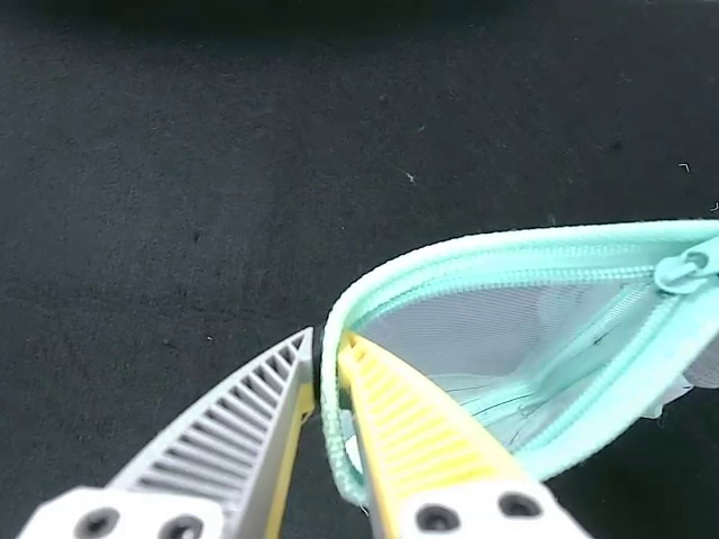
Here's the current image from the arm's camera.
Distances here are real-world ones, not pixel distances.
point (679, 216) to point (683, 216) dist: 3 mm
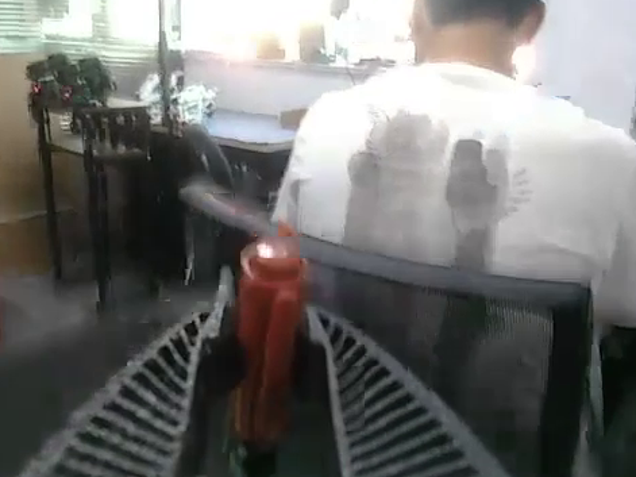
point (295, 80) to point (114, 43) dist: 980 mm
